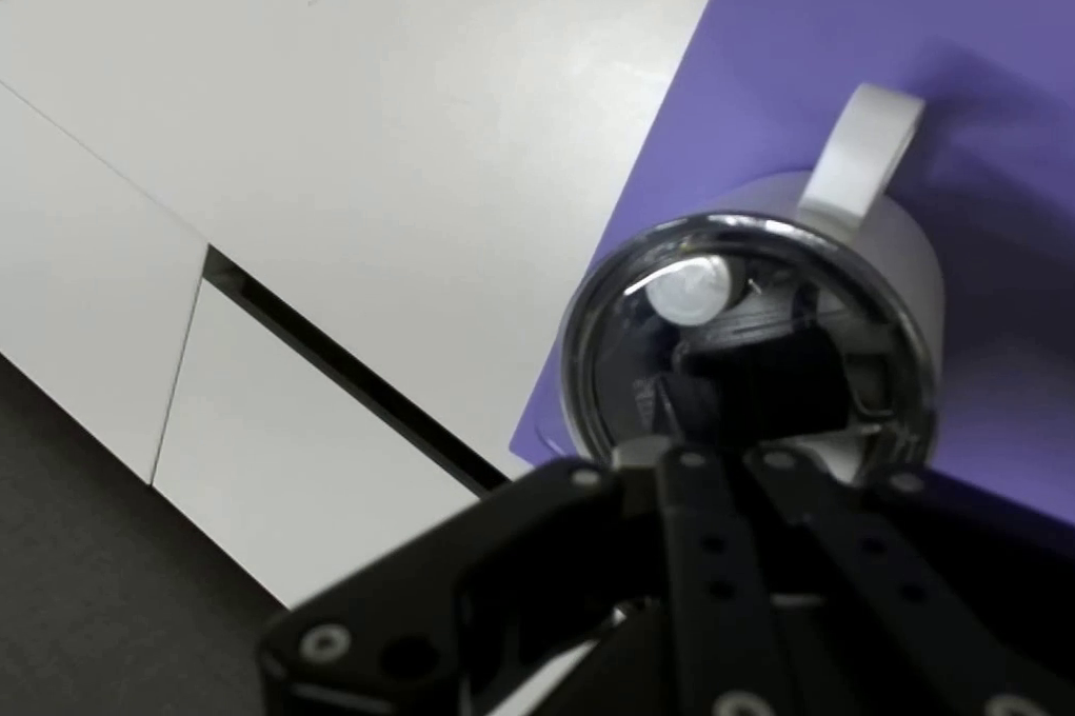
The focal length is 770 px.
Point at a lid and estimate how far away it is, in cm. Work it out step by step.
Position in the image: (744, 343)
Endpoints: (564, 328), (927, 358)
Span in pixels = sqrt((927 - 564)^2 + (358 - 328)^2) = 364 px
Physical span ≈ 7.9 cm
Distance = focal length * physical span / span in pixels = 770 * 7.9 / 364 = 16.7 cm
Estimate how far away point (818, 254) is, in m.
0.156
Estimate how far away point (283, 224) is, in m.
0.359
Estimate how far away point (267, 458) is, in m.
0.414
